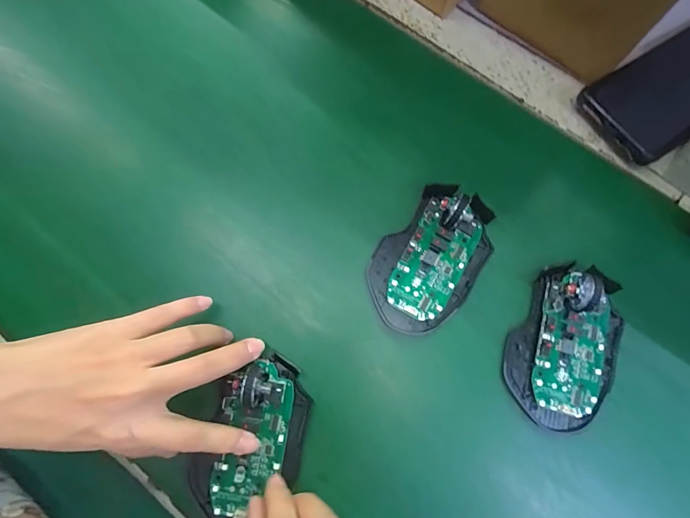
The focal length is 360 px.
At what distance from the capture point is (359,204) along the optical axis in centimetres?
59.9

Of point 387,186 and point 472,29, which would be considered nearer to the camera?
point 472,29

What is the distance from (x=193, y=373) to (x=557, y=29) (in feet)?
1.271

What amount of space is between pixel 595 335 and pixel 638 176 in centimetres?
14.3

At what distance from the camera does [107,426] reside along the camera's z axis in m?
0.195

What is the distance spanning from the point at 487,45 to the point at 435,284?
226 millimetres

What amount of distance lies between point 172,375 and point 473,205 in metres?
0.238

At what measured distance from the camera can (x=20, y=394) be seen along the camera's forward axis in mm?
187

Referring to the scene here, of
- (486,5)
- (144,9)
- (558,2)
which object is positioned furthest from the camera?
(144,9)

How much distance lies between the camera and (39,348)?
0.655ft

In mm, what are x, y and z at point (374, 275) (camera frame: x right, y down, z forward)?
(22, 13, 275)

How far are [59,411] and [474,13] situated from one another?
0.434 m

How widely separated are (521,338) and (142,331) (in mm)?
257

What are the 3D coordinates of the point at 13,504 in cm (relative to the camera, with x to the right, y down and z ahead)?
(-21.3, 15.8, 23.3)

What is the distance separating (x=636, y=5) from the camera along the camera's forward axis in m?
0.264

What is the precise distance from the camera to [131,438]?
0.659 ft

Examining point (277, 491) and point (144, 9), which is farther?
point (144, 9)

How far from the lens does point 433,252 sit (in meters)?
0.273

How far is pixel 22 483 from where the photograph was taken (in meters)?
0.249

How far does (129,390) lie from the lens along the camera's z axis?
0.199 m

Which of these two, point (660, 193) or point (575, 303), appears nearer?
point (575, 303)

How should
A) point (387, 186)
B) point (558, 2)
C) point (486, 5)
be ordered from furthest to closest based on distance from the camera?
point (387, 186) > point (486, 5) > point (558, 2)

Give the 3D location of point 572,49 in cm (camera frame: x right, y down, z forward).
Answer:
(19.6, -18.0, 31.1)
